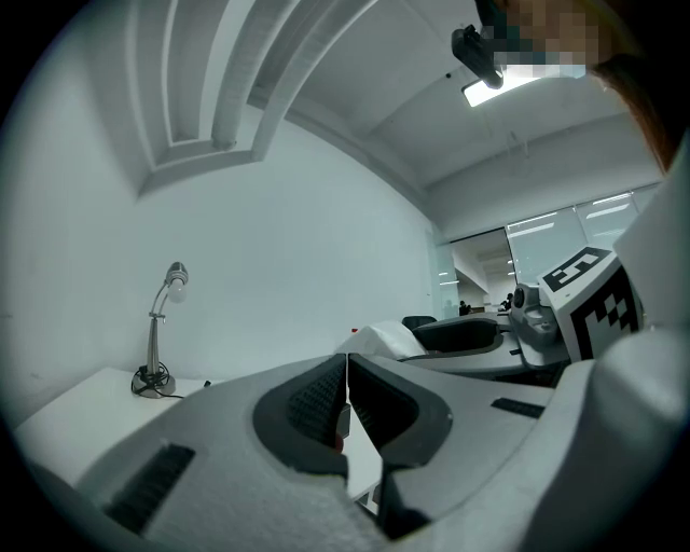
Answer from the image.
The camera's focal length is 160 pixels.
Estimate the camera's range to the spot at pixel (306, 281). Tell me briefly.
The depth is 818 mm.
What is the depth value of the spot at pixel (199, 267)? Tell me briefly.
Close to 525 mm.
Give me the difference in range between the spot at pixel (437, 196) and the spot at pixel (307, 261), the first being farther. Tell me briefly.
Looks like 1661 mm.
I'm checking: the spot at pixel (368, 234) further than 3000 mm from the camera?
No.
